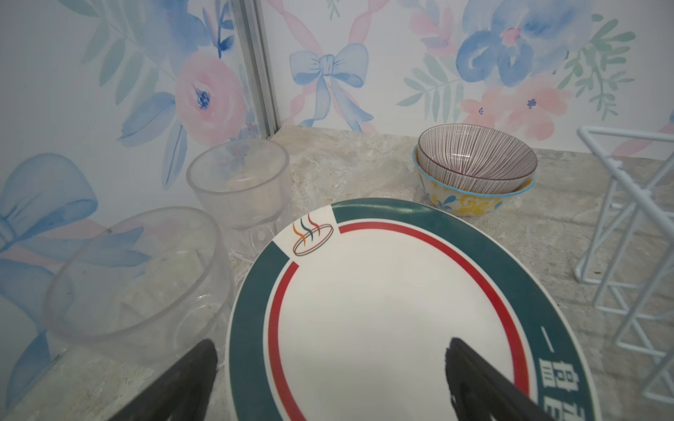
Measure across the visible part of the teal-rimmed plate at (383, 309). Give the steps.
True span ≈ 20.1 cm
Edges: (233, 309), (559, 309)
Apparent span = 559 − 233 = 326 px
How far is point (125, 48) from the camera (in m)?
0.239
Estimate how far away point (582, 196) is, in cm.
29.4
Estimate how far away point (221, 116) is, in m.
0.384
